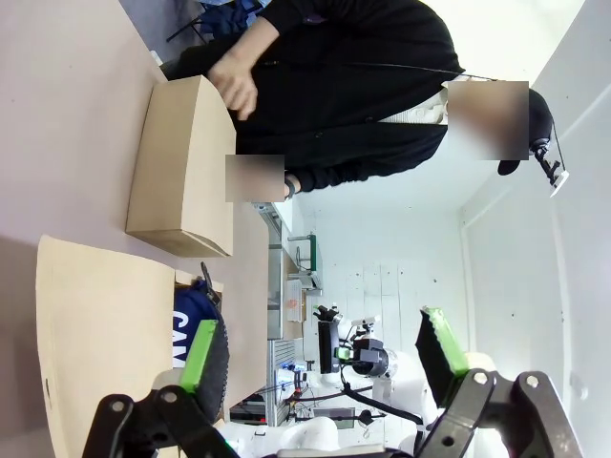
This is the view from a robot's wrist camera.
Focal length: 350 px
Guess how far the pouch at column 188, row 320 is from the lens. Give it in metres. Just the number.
0.409

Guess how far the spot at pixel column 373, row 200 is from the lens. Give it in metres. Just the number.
4.098

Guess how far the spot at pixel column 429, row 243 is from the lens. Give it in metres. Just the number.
3.997

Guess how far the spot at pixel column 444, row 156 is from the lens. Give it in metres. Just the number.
3.210

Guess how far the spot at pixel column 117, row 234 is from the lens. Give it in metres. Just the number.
0.402

